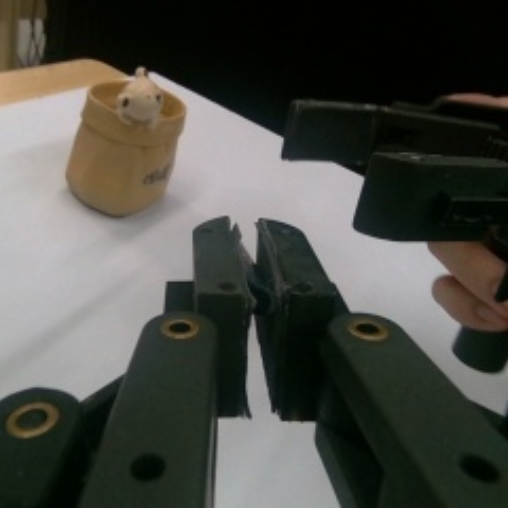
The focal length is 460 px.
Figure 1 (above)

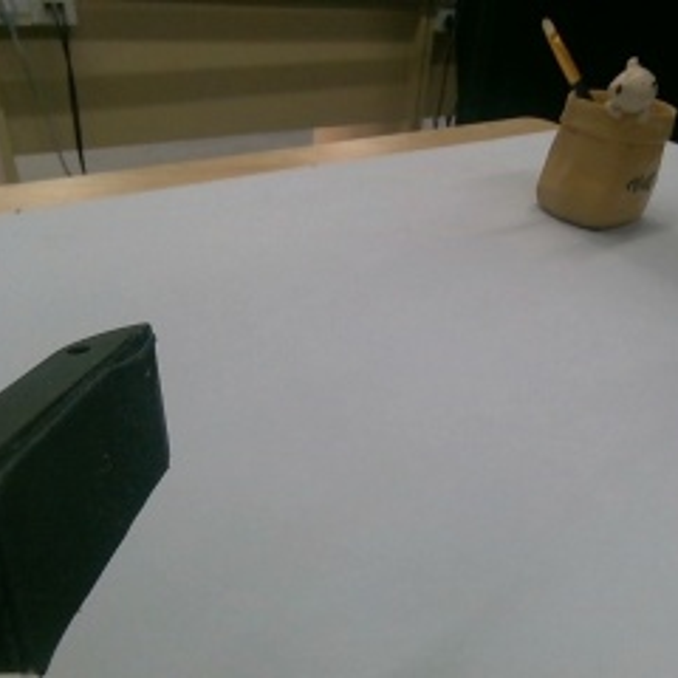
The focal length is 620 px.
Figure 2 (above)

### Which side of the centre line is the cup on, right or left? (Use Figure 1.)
left

